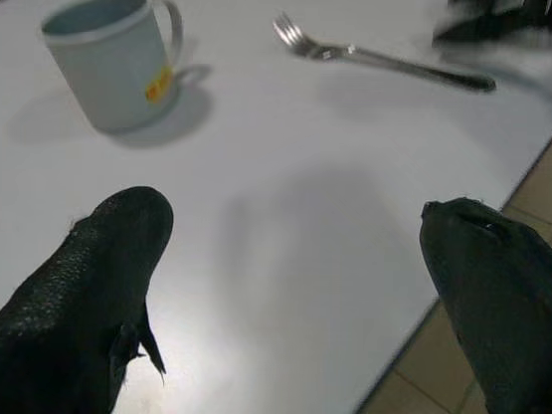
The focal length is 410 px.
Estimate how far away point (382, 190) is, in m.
0.235
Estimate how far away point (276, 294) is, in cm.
19.8
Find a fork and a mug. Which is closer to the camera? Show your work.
Fork: pixel (301, 45), depth ≈ 35.3 cm
Mug: pixel (102, 40), depth ≈ 24.9 cm
Depths: 24.9 < 35.3
Answer: mug
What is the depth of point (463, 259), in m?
0.082
